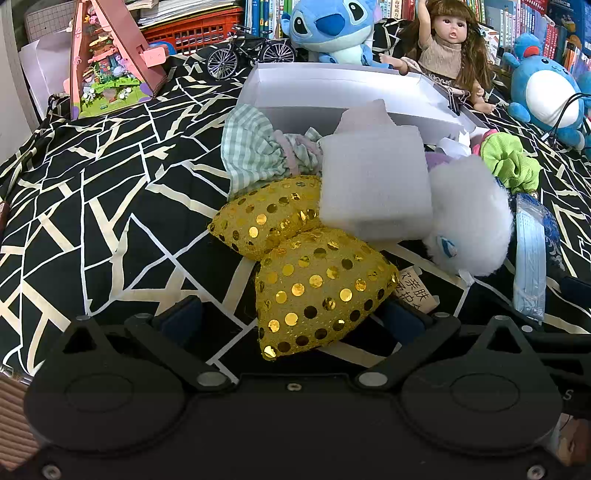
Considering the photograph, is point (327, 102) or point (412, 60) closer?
point (327, 102)

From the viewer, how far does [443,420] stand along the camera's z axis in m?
0.040

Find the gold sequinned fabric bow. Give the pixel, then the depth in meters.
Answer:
[318, 292], 0.123 meters

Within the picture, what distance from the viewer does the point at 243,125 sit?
6.85 inches

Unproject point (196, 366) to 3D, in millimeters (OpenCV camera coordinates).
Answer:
(-25, 35, 63)

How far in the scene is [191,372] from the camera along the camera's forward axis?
0.197 ft

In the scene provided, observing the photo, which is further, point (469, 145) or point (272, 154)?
point (469, 145)

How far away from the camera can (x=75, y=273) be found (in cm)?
15.8

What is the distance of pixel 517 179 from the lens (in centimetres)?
18.7

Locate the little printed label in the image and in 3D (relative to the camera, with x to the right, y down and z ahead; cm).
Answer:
[414,292], at (7.0, 3.5, 14.6)

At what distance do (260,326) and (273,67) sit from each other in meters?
0.427

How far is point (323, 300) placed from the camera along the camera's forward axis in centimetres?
12.1

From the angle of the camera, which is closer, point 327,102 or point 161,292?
point 161,292

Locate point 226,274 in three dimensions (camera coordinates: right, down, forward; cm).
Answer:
(-4.1, 2.6, 16.5)

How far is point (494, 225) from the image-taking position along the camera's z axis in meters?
0.138

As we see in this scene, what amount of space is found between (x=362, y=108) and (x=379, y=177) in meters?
0.088

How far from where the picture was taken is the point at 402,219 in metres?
0.141

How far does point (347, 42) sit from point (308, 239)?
410 millimetres

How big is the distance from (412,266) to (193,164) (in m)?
0.205
